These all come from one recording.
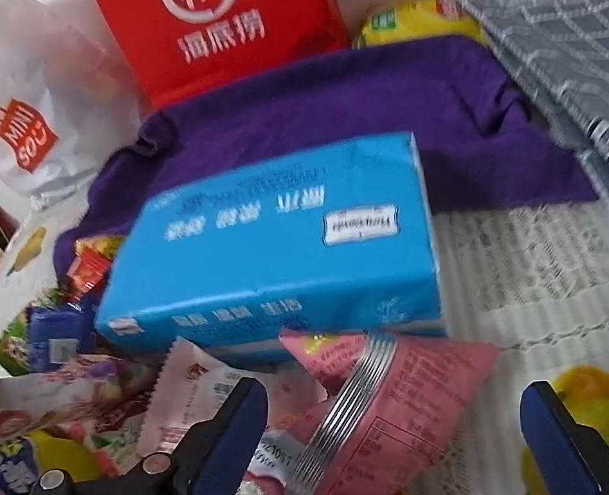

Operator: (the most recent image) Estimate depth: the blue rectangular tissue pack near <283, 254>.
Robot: About 0.145 metres
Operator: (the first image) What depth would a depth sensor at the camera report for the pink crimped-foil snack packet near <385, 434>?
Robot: About 0.102 metres
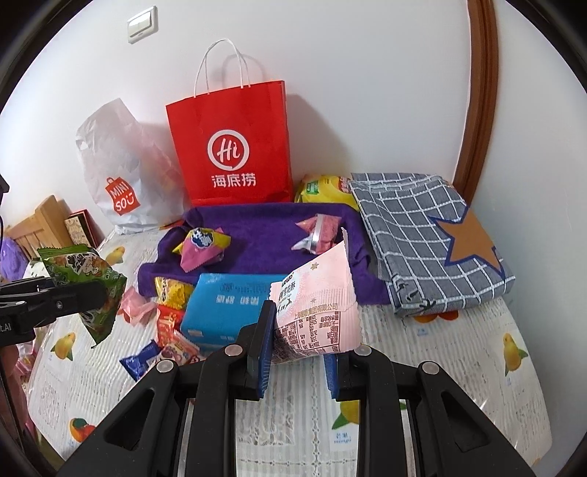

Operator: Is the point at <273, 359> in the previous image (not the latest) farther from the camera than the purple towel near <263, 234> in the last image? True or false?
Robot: False
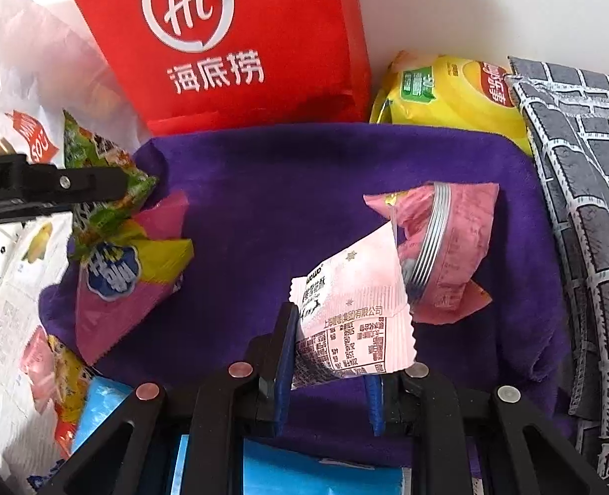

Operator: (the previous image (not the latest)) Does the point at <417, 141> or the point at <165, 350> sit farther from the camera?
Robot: The point at <417, 141>
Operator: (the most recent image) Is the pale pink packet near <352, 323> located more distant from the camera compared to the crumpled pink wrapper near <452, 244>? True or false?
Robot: False
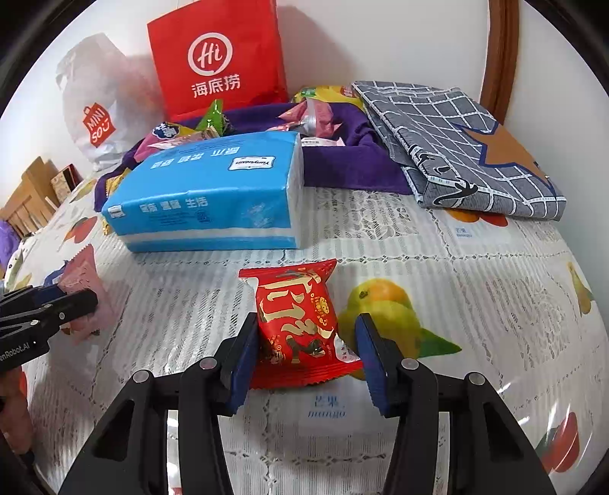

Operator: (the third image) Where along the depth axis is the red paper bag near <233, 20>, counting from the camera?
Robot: About 0.164 metres
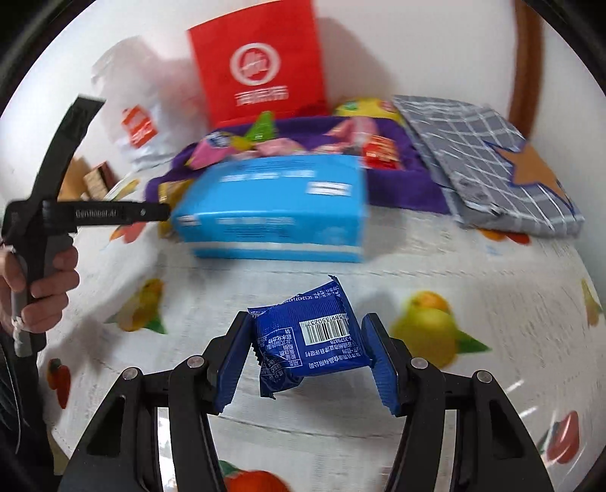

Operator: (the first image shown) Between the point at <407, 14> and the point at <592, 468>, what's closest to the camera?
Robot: The point at <592, 468>
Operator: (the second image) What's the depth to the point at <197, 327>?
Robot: About 0.214 metres
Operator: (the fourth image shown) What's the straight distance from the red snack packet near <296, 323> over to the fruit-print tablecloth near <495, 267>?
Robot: About 0.159 metres
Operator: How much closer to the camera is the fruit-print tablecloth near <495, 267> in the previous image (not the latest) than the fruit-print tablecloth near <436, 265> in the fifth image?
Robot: 0.032 metres
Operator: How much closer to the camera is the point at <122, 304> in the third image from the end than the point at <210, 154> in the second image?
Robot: 0.228 metres
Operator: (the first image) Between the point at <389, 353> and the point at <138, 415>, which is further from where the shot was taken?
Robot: The point at <138, 415>
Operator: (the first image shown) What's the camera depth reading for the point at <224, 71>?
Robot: About 0.385 metres
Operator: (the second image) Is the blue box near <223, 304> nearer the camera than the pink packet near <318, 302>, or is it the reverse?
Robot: The pink packet
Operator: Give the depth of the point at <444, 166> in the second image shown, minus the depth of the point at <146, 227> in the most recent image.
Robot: 0.227 metres
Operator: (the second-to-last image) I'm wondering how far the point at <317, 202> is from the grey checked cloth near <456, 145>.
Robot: About 0.215 metres
